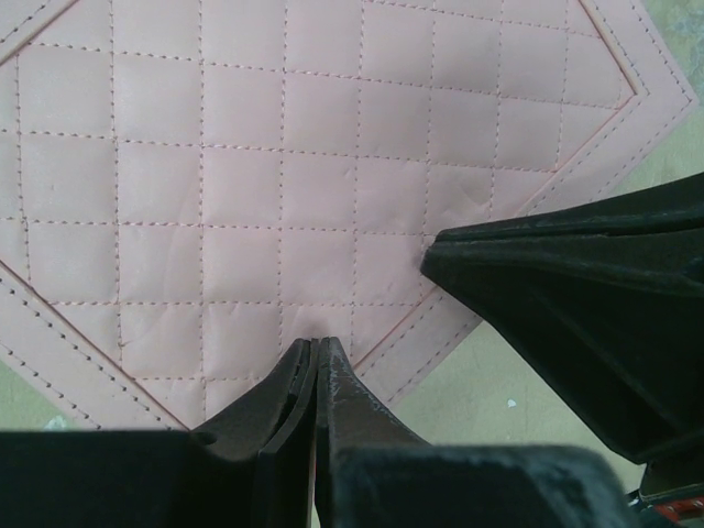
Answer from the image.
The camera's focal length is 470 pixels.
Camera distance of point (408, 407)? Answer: Point (408, 407) sits about 275 millimetres away.
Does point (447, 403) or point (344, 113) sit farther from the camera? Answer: Point (447, 403), by depth.
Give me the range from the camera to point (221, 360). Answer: That's 143 millimetres.
